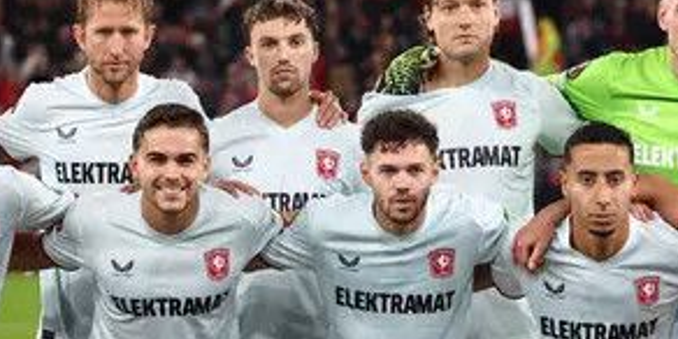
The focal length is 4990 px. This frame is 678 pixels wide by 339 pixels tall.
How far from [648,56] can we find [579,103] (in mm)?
340

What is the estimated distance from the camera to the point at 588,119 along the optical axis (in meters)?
19.2

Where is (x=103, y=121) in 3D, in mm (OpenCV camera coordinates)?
(-923, -186, 19583)

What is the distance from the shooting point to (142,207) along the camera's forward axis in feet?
60.2

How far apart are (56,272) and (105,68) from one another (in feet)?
2.68

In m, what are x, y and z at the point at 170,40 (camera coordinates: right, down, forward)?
(-1.75, -1.34, 52.10)

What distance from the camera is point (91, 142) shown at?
769 inches

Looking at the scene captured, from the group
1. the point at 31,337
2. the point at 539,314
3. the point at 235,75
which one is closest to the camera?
the point at 539,314

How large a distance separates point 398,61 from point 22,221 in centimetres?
184

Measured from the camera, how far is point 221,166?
19.6m

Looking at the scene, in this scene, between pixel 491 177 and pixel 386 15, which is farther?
pixel 386 15

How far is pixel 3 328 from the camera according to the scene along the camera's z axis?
126 ft

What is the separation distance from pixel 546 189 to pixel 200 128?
94.2ft

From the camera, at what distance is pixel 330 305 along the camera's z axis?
18492 millimetres

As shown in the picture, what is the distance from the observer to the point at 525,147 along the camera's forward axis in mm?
19271

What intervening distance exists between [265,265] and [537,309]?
113 centimetres

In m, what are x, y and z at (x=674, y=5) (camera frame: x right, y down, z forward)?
(1.24, -0.60, 18.43)

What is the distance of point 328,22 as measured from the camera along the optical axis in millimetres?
54159

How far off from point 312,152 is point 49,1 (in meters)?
33.7

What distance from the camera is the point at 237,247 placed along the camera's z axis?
1826 centimetres

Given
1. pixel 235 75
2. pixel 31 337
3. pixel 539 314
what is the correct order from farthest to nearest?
pixel 235 75 → pixel 31 337 → pixel 539 314

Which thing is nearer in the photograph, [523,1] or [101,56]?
[101,56]

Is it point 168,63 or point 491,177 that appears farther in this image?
point 168,63
